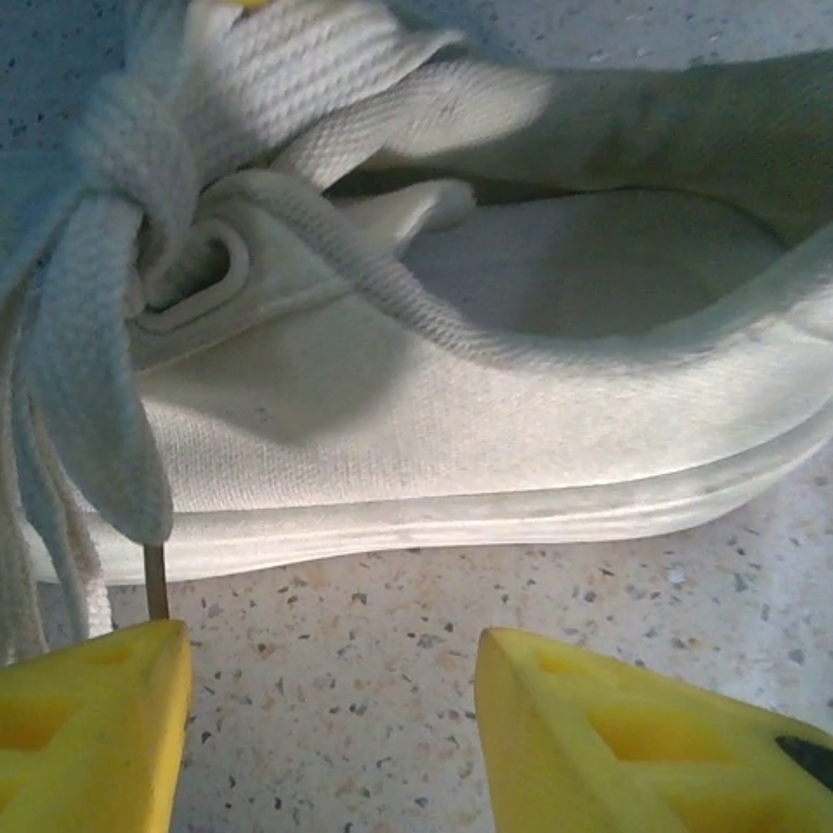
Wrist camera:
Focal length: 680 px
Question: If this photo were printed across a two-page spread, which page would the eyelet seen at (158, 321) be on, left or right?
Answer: left

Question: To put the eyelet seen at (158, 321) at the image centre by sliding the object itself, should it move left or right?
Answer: right

